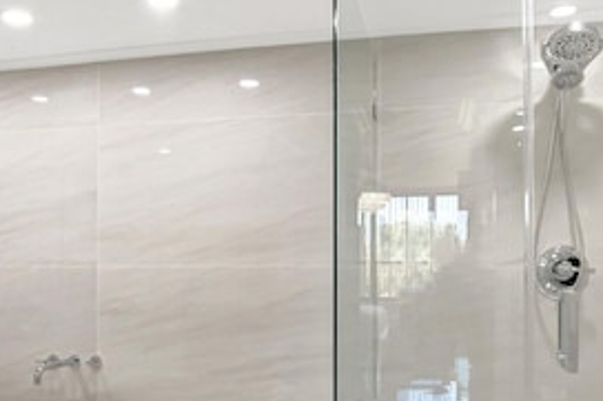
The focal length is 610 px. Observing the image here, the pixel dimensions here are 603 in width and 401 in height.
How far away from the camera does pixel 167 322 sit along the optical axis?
2.81 meters

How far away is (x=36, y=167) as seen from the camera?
3068 mm

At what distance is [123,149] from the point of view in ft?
9.75

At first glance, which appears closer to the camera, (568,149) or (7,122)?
(568,149)

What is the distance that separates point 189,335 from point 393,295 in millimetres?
1247

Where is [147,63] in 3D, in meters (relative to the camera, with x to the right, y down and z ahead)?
(-0.73, -0.63, 3.00)

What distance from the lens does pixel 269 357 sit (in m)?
2.67

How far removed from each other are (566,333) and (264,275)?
1317 mm

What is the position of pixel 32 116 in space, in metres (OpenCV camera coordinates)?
(-1.34, -0.40, 3.11)

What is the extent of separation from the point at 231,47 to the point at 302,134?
1.71 feet

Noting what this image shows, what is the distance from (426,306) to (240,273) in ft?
3.59

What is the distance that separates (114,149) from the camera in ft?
9.77

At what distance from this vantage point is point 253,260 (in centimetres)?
275

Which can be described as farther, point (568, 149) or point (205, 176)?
point (205, 176)

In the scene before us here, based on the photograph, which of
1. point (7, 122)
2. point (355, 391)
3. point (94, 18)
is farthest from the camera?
point (7, 122)

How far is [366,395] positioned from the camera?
5.88 ft

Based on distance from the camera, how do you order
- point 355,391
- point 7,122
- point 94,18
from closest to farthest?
point 355,391 < point 94,18 < point 7,122

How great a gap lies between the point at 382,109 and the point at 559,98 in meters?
0.53

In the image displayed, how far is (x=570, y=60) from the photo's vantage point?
1917 mm

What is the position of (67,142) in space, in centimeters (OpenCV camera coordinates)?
(-115, -27, 304)

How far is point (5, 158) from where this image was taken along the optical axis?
3106 millimetres

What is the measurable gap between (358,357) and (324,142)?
1221mm

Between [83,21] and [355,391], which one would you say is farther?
[83,21]
